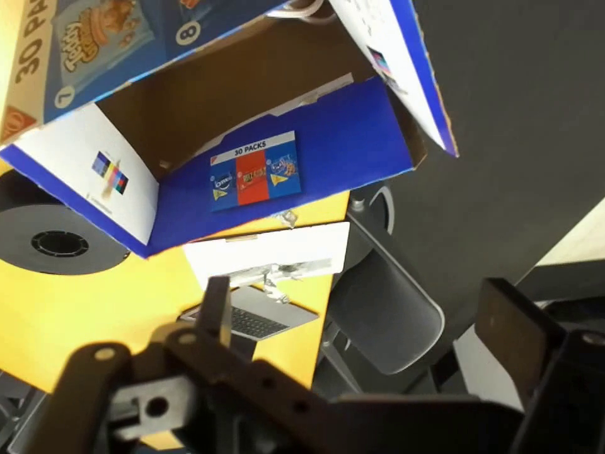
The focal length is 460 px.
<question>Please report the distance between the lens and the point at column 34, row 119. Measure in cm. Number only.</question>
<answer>24.4</answer>
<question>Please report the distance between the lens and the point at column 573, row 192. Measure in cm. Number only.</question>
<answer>252.7</answer>
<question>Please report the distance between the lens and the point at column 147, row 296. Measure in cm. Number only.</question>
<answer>95.8</answer>
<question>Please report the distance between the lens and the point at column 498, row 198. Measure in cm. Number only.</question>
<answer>247.7</answer>
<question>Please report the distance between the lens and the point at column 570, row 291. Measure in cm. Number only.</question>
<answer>371.5</answer>
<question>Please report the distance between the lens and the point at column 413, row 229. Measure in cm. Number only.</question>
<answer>261.6</answer>
